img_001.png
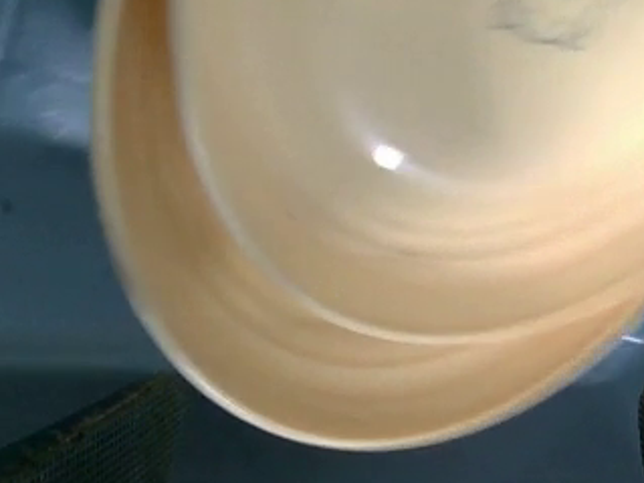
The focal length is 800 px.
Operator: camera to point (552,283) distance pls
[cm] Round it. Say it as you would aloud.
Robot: Twenty-five centimetres
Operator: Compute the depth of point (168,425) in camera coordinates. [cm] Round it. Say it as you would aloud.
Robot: Fifteen centimetres
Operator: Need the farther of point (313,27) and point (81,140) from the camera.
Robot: Point (81,140)
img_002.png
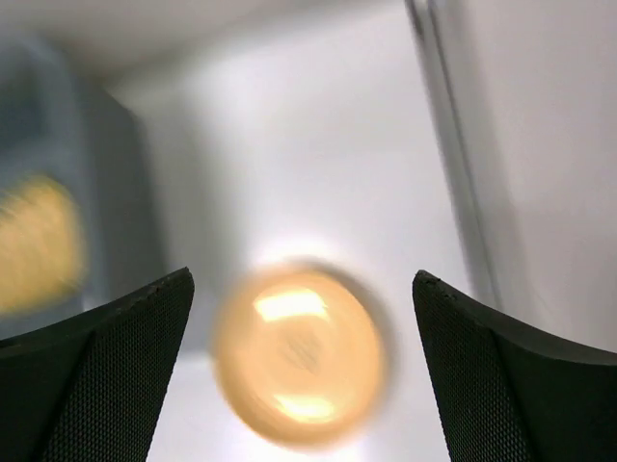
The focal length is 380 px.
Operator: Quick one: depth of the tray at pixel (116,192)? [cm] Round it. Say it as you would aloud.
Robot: Forty-two centimetres
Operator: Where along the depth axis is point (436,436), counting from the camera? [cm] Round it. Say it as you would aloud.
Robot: Thirty-nine centimetres
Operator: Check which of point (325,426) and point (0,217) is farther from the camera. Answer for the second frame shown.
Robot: Point (0,217)
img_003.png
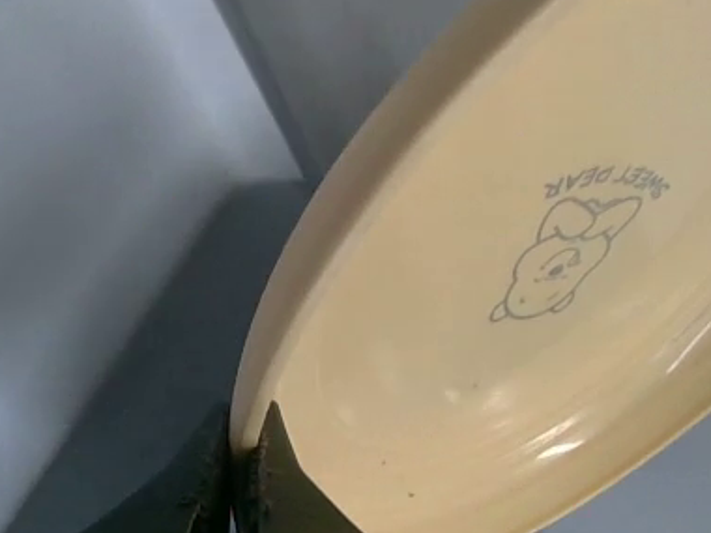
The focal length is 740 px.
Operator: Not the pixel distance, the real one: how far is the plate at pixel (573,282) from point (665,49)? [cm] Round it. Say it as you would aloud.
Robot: Six centimetres
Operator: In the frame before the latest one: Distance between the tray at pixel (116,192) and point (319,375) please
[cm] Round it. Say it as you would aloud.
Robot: Thirty-one centimetres
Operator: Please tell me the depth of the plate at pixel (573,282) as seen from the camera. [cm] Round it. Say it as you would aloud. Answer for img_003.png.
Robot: Nineteen centimetres
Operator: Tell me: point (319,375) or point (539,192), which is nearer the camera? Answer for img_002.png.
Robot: Point (539,192)
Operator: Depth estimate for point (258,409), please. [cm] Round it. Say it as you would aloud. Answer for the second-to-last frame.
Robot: Forty-five centimetres
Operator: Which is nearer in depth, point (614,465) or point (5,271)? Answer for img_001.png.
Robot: Point (5,271)
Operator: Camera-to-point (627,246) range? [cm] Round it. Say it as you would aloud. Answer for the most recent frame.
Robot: Nineteen centimetres
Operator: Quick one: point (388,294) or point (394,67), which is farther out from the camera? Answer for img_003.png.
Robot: Point (394,67)
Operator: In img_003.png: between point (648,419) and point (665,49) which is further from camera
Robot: Point (648,419)
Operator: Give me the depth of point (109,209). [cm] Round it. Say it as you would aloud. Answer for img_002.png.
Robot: Forty centimetres
